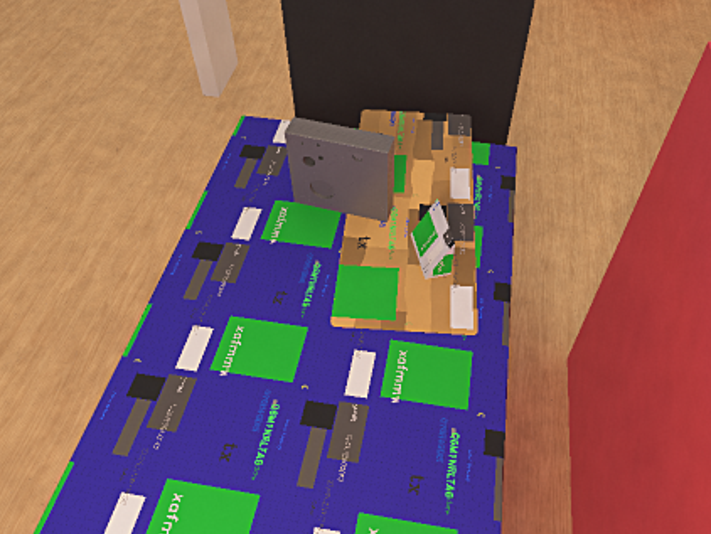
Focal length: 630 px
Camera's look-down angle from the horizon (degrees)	52
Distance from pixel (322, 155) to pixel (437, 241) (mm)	208
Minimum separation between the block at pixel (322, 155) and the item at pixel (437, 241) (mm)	43
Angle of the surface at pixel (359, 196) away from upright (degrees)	0
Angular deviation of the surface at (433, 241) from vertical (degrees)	28
